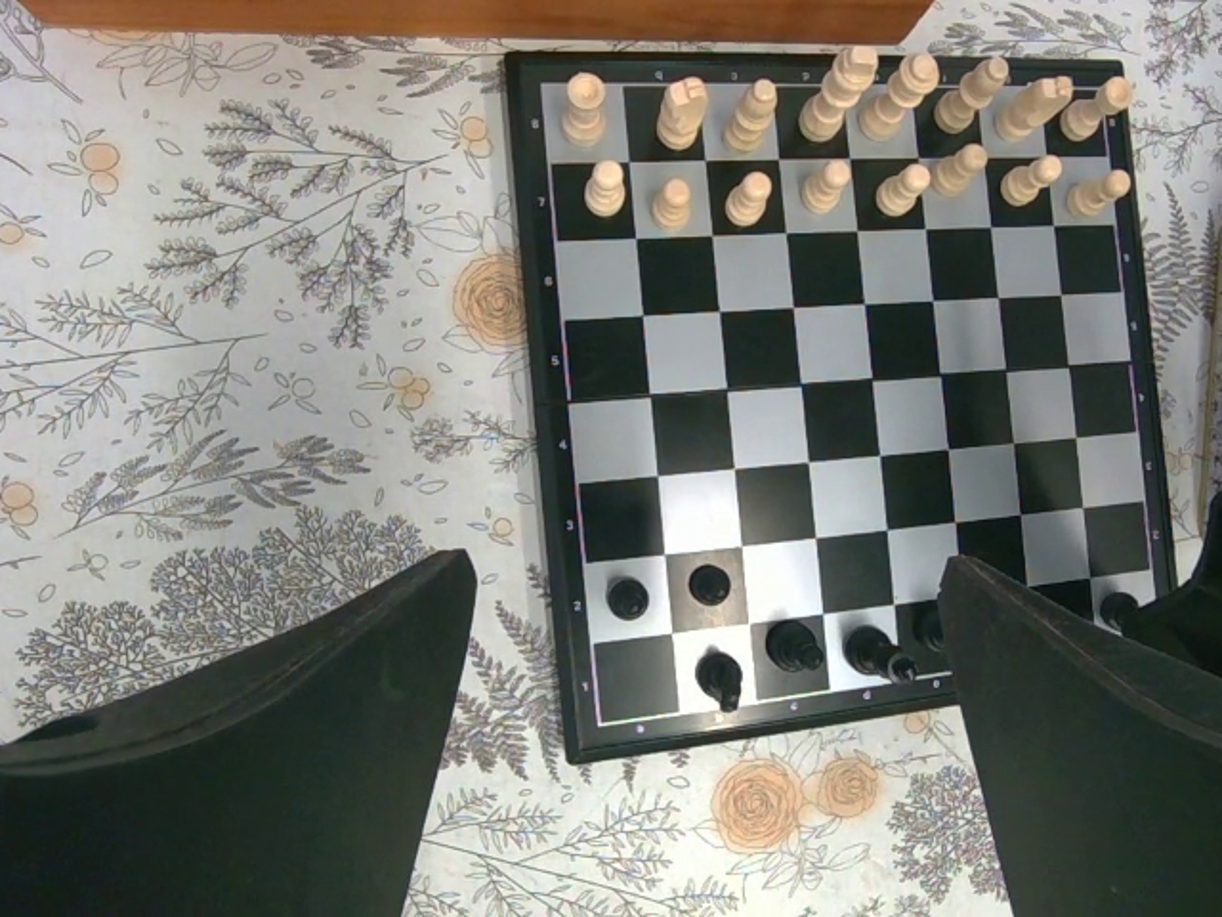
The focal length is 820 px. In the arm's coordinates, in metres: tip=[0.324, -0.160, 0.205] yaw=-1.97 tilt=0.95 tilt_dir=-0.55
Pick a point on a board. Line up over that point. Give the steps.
Board: pixel (844, 390)
Spot straight below the gripper: (621, 542)
Offset right in the picture ≈ 0.093 m
Offset up in the picture ≈ 0.063 m
Picture right, in the arm's axes = (cos(yaw), sin(yaw)) = (cos(-1.97), sin(-1.97)) = (-0.389, -0.921)
Picture up, in the arm's axes = (-sin(yaw), cos(yaw)) = (0.921, -0.389)
Move = offset right · picture right + offset up · picture up = 0.093 · (-0.389, -0.921) + 0.063 · (0.921, -0.389) = (0.022, -0.110) m
Target = tip + move = (0.324, -0.160) + (0.022, -0.110) = (0.346, -0.270) m
Length of the move = √(0.022² + (-0.110)²) = 0.112 m
Lined up to begin with (within 0.02 m)? 0.112 ≥ 0.02, so no
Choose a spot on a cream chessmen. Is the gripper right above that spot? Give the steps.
Cream chessmen: pixel (911, 85)
Spot straight below the gripper: (621, 542)
Offset right in the picture ≈ 0.104 m
Offset up in the picture ≈ 0.174 m
Picture right, in the arm's axes = (cos(yaw), sin(yaw)) = (cos(-1.97), sin(-1.97)) = (-0.389, -0.921)
Picture up, in the arm's axes = (-sin(yaw), cos(yaw)) = (0.921, -0.389)
Move = offset right · picture right + offset up · picture up = 0.104 · (-0.389, -0.921) + 0.174 · (0.921, -0.389) = (0.120, -0.163) m
Target = tip + move = (0.324, -0.160) + (0.120, -0.163) = (0.444, -0.323) m
Length of the move = √(0.120² + (-0.163)²) = 0.202 m
Lined up (within 0.02 m)? 0.202 ≥ 0.02, so no
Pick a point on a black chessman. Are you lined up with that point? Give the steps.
Black chessman: pixel (877, 658)
Spot straight below the gripper: (621, 542)
Offset right in the picture ≈ 0.101 m
Offset up in the picture ≈ -0.045 m
Picture right, in the arm's axes = (cos(yaw), sin(yaw)) = (cos(-1.97), sin(-1.97)) = (-0.389, -0.921)
Picture up, in the arm's axes = (-sin(yaw), cos(yaw)) = (0.921, -0.389)
Move = offset right · picture right + offset up · picture up = 0.101 · (-0.389, -0.921) + (-0.045) · (0.921, -0.389) = (-0.081, -0.076) m
Target = tip + move = (0.324, -0.160) + (-0.081, -0.076) = (0.243, -0.236) m
Length of the move = √((-0.081)² + (-0.076)²) = 0.111 m
Lined up (within 0.02 m)? 0.111 ≥ 0.02, so no
